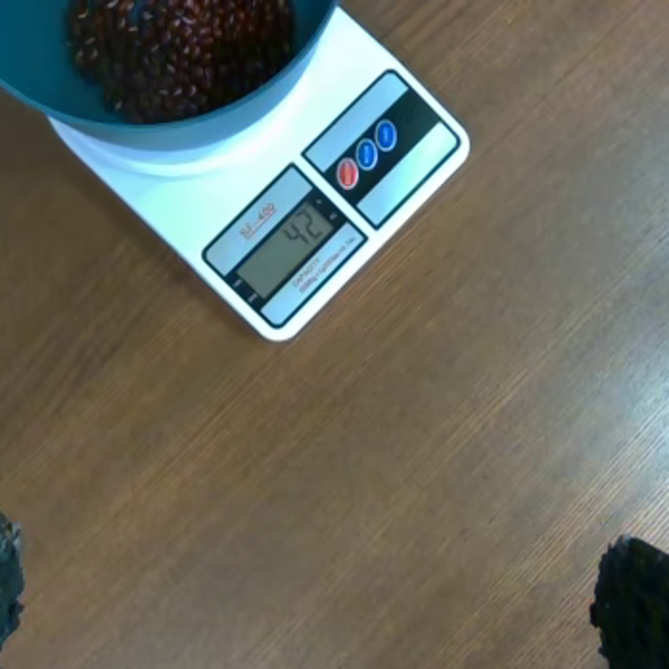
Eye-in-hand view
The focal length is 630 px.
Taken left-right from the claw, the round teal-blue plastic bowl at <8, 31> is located 139 mm left.
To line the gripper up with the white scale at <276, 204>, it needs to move 22 mm left.
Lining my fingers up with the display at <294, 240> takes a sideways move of 13 mm left.
